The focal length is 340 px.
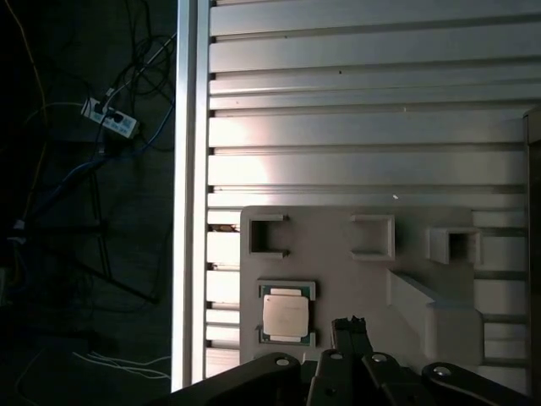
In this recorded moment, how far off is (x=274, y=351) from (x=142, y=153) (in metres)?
1.081

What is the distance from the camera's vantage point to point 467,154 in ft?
1.015

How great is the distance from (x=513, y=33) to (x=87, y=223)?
1340mm

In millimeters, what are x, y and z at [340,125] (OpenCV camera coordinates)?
(70, -82, 329)

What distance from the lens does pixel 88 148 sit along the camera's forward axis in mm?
1237

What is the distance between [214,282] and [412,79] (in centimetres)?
28.0

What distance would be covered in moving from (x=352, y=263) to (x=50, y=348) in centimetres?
143.5

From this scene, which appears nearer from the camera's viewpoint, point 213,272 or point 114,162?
point 213,272

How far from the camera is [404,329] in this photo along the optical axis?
0.310 meters

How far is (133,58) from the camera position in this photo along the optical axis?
1230 millimetres

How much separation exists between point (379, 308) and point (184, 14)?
0.360 metres

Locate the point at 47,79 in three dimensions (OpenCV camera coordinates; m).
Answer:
(-0.855, -0.501, 1.280)

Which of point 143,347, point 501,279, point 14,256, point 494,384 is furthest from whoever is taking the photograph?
point 14,256

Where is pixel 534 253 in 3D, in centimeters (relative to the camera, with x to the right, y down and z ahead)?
(22.7, 3.7, 28.3)

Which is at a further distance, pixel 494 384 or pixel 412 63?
pixel 412 63

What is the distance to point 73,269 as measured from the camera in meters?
1.281

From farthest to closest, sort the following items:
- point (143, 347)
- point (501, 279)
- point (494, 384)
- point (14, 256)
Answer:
point (14, 256) → point (143, 347) → point (501, 279) → point (494, 384)

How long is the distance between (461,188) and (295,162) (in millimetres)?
157

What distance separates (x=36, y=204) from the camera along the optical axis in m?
1.277

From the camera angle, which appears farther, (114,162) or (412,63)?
(114,162)

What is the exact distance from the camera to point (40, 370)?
4.261ft

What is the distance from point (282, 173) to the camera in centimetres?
33.7

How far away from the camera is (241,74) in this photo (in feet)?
1.139
